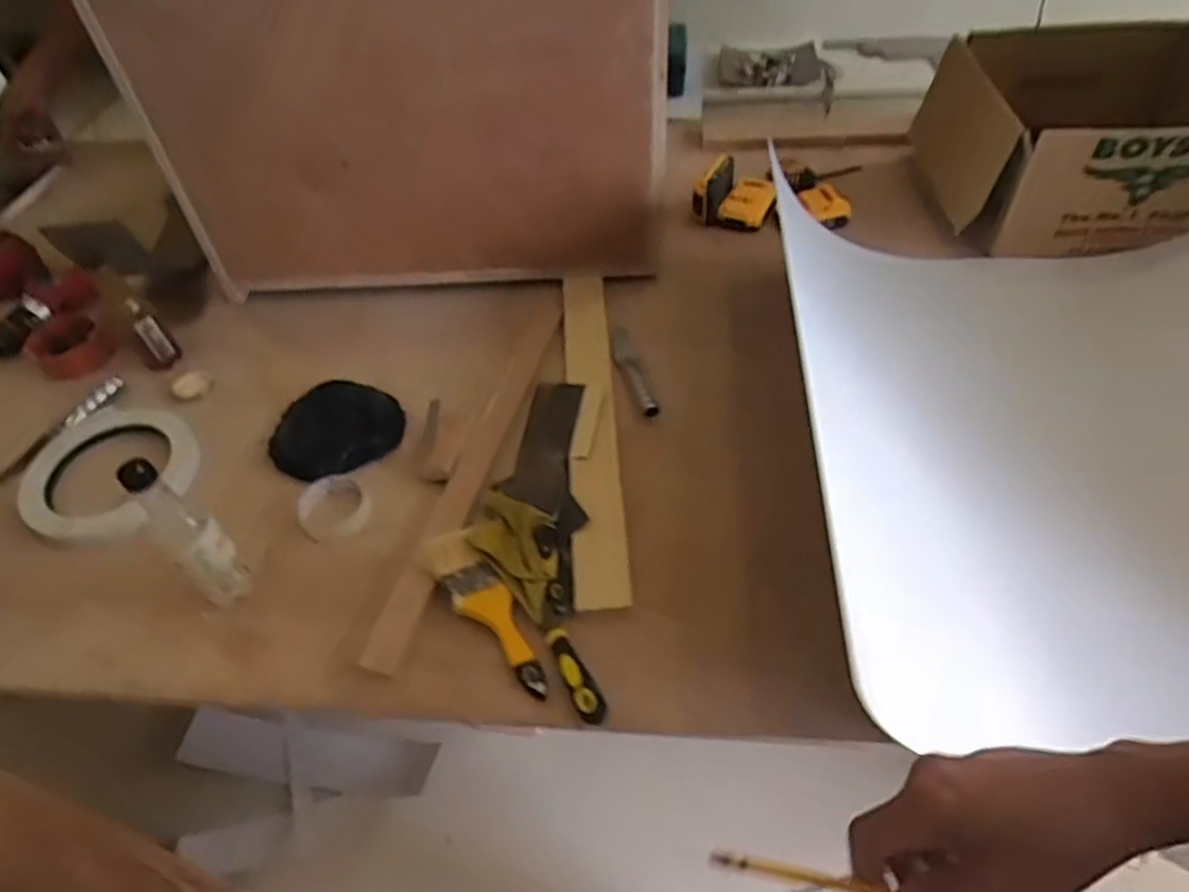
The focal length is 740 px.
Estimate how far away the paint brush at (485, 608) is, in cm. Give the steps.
Edge pixels: (433, 539), (547, 695)
Actual size across the view: about 20.4 cm
Size in pixels = sqrt((547 - 433)^2 + (695 - 539)^2) = 193 px
Depth = focal length * actual size / size in pixels = 740 * 20.4 / 193 = 78.2 cm
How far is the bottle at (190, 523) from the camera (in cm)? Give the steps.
Edge pixels: (122, 464), (246, 595)
Actual size across the view: about 18.8 cm
Size in pixels = sqrt((246 - 122)^2 + (595 - 464)^2) = 180 px
Depth = focal length * actual size / size in pixels = 740 * 18.8 / 180 = 77.3 cm
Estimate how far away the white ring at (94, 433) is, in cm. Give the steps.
Edge pixels: (35, 532), (180, 417)
Actual size across the view: about 24.1 cm
Size in pixels = sqrt((180 - 35)^2 + (532 - 417)^2) = 185 px
Depth = focal length * actual size / size in pixels = 740 * 24.1 / 185 = 96.4 cm
